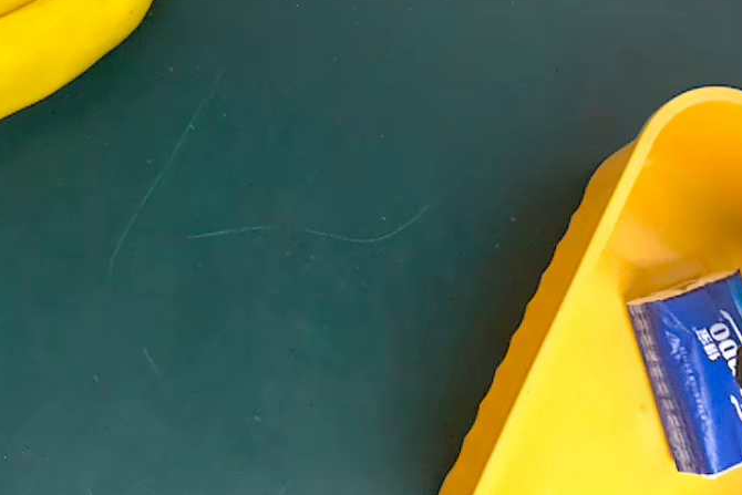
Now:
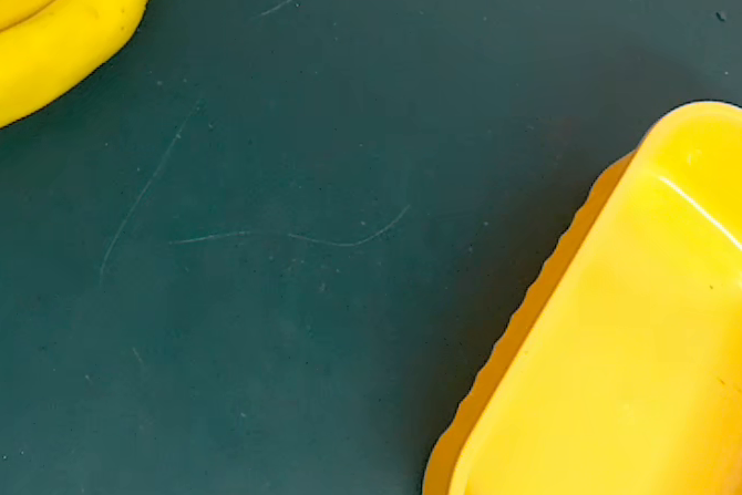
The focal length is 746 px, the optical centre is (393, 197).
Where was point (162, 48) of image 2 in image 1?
[173, 33]
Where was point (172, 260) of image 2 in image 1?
[183, 256]
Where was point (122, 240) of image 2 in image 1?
[131, 235]
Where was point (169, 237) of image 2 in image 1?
[181, 232]
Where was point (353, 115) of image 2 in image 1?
[374, 105]
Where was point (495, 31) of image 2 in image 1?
[523, 16]
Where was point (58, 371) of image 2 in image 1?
[64, 372]
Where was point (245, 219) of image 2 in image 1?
[260, 214]
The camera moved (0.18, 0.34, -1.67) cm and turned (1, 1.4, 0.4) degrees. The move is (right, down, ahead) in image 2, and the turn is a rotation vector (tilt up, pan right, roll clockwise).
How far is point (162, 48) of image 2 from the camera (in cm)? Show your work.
Same point in image 1: (173, 33)
Lens distortion: small, but non-square pixels can throw off triangulation
Estimated depth ~ 33.7 cm
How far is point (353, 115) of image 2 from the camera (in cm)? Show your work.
Same point in image 1: (374, 105)
Lens distortion: small
Without the rotation = (374, 105) rotated by (-1, -1.4, -0.4) degrees = (355, 118)
Shift in y = 118 - 115 = 3 px, too small to triangulate
Estimated depth ~ 35.5 cm
